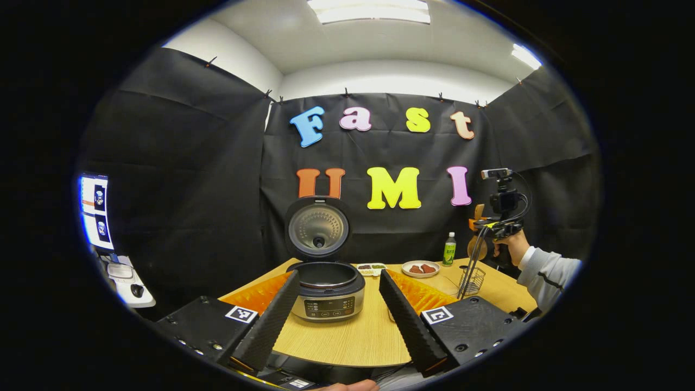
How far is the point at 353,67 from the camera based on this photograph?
1.503m

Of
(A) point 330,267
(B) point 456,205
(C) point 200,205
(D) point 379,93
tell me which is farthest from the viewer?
(D) point 379,93

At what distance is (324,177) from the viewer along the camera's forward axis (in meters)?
1.086

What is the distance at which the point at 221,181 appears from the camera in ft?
2.660

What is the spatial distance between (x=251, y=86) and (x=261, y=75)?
0.803m

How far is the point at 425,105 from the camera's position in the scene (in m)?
1.032

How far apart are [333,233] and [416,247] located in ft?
2.055

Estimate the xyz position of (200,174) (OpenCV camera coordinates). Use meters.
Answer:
(-0.783, -0.137, 0.683)

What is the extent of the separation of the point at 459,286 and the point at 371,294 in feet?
1.151

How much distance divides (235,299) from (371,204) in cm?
98.7

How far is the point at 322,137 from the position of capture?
111.6cm

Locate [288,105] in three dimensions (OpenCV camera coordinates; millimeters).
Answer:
(-456, -835, 1162)

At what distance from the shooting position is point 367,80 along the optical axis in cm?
140.6

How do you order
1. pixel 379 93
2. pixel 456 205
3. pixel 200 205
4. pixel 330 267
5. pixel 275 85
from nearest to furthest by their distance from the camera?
pixel 330 267, pixel 200 205, pixel 456 205, pixel 379 93, pixel 275 85

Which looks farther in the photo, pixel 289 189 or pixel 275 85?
pixel 275 85

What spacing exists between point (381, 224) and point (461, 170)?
2.173ft

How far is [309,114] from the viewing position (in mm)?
1139

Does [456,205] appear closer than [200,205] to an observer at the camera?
No

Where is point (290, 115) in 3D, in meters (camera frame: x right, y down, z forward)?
(-0.420, -0.709, 1.154)

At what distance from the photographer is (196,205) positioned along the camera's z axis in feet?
2.162

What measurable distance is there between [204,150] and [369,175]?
1.011 meters

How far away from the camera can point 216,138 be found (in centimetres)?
75.6

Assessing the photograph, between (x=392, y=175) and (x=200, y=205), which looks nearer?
(x=200, y=205)
